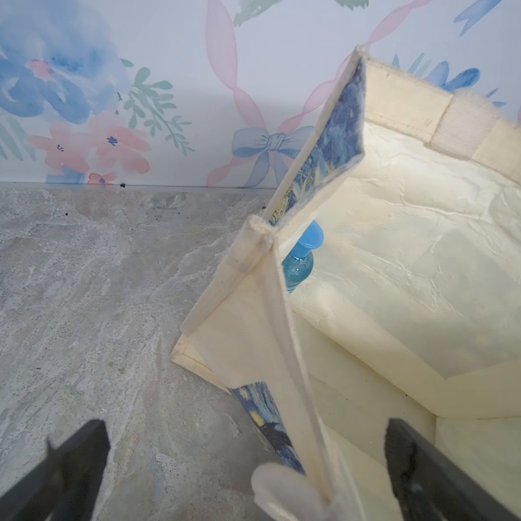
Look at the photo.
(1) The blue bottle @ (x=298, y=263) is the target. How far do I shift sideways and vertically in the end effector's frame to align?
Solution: right 48 millimeters, down 34 millimeters
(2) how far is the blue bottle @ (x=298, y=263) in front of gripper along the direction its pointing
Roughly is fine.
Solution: 183 millimeters
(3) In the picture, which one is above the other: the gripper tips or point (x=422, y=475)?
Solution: the gripper tips
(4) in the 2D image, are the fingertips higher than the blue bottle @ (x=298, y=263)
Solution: no
